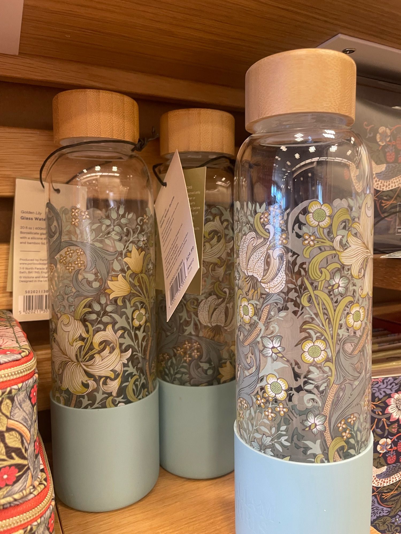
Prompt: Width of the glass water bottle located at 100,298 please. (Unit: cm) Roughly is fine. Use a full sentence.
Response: In reality, the glass water bottle located at 100,298 is 6 centimetres wide.

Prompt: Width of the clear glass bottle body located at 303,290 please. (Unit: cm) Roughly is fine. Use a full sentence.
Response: In reality, the clear glass bottle body located at 303,290 is 7 centimetres wide.

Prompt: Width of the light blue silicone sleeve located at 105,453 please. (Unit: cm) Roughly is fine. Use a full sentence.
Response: In reality, the light blue silicone sleeve located at 105,453 is 8 centimetres wide.

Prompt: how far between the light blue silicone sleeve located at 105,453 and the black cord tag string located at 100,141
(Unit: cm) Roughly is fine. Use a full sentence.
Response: Between the light blue silicone sleeve located at 105,453 and the black cord tag string located at 100,141, the distance is 19 centimetres.

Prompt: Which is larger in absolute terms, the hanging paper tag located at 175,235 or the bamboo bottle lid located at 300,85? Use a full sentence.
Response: In reality, between the hanging paper tag located at 175,235 and the bamboo bottle lid located at 300,85, the bigger object is the hanging paper tag.

